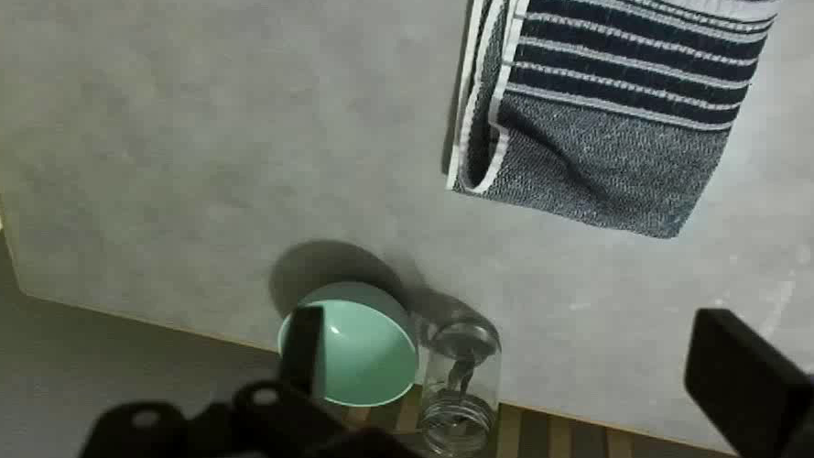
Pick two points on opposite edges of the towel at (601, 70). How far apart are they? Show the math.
Physical span: about 21.5 cm
Edges: (466, 47), (744, 96)
Span in the image = sqrt((744 - 466)^2 + (96 - 47)^2) = 282 px
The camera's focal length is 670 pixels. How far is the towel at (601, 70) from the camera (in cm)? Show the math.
Depth = focal length * physical span / span in the image = 670 * 21.5 / 282 = 51.1 cm
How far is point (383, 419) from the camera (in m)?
0.828
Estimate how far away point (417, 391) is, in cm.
83.9
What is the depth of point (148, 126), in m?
0.683
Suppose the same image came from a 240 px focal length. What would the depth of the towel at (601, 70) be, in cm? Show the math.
Depth = focal length * physical span / span in the image = 240 * 21.5 / 282 = 18.3 cm
